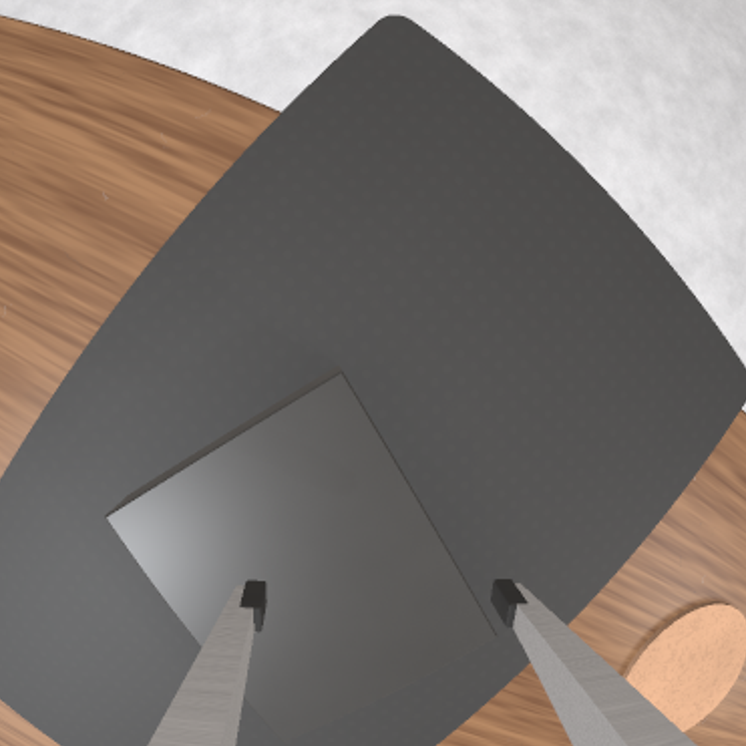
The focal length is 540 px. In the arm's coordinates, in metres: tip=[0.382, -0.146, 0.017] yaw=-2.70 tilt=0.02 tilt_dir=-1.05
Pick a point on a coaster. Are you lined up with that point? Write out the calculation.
Coaster: at (690, 662)
Spot straight below the gripper: (369, 540)
Gap right in the picture ≈ 0.206 m
Gap up in the picture ≈ -0.102 m
Picture right, in the arm's axes = (cos(yaw), sin(yaw)) = (cos(-2.70), sin(-2.70)) = (-0.904, -0.427)
Picture up, in the arm's axes = (-sin(yaw), cos(yaw)) = (0.427, -0.904)
Move = gap right × picture right + gap up × picture up = 0.206 × (-0.904, -0.427) + (-0.102) × (0.427, -0.904) = (-0.230, 0.004) m
Target = tip + move = (0.382, -0.146) + (-0.230, 0.004) = (0.152, -0.142) m
Length of the move = √((-0.230)² + 0.004²) = 0.230 m
Lined up (within 0.02 m)? 0.230 ≥ 0.02, so no
